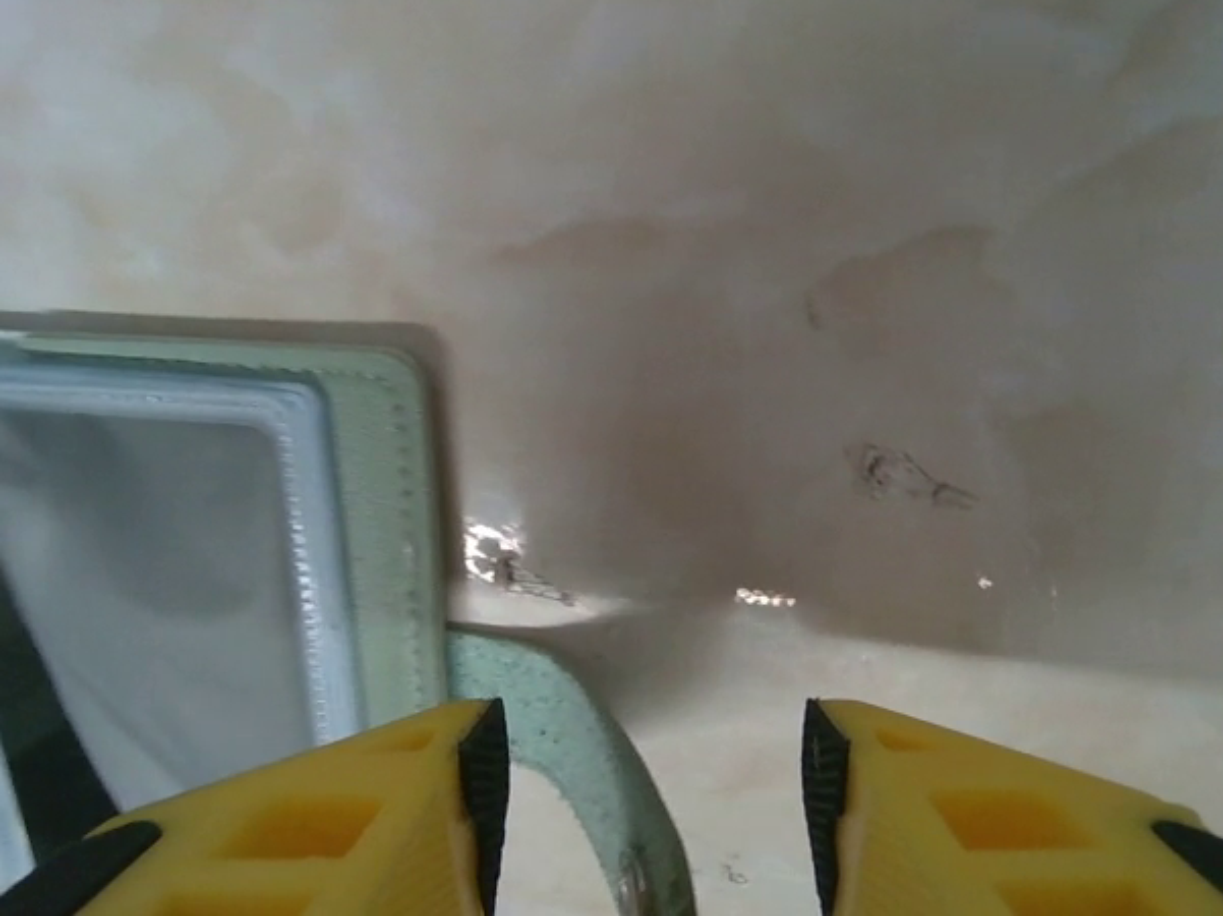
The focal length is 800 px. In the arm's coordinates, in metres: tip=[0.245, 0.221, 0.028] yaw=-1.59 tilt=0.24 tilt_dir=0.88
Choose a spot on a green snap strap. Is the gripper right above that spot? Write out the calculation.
Green snap strap: pixel (580, 756)
Where the gripper would land: (681, 646)
Gap right in the picture: about -0.014 m
Gap up in the picture: about -0.015 m
Picture right, in the arm's axes = (cos(yaw), sin(yaw)) = (cos(-1.59), sin(-1.59)) = (-0.019, -1.000)
Picture up, in the arm's axes = (-sin(yaw), cos(yaw)) = (1.000, -0.019)
Move = gap right * picture right + gap up * picture up = -0.014 * (-0.019, -1.000) + (-0.015) * (1.000, -0.019) = (-0.015, 0.014) m
Target = tip + move = (0.245, 0.221) + (-0.015, 0.014) = (0.230, 0.235) m
Distance to move = sqrt((-0.015)^2 + 0.014^2) = 0.021 m
Lined up (within 0.02 m)? 0.021 >= 0.02, so no
